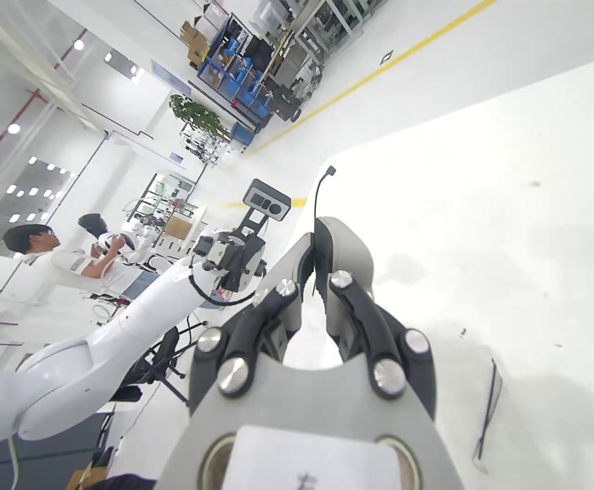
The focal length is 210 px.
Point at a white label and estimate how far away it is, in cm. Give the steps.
Location: (306, 456)
Edge pixels: (230, 457), (398, 457)
Span in the image = 398 − 230 = 168 px
Real span ≈ 3.7 cm
Depth = focal length × real span / span in the image = 210 × 3.7 / 168 = 4.6 cm
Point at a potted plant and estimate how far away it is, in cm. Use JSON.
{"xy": [198, 116], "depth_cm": 484.5}
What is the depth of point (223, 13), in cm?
378.5
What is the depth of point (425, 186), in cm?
38.3
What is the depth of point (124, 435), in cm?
294.3
